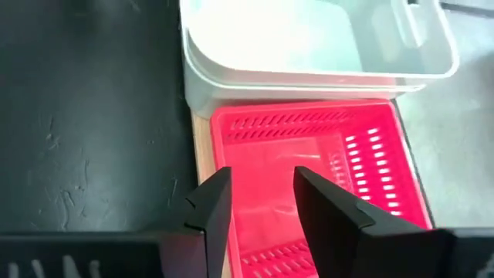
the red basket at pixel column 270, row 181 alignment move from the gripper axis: 1.4 centimeters right, 6.2 centimeters down.
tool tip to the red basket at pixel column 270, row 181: 12.4 centimeters.
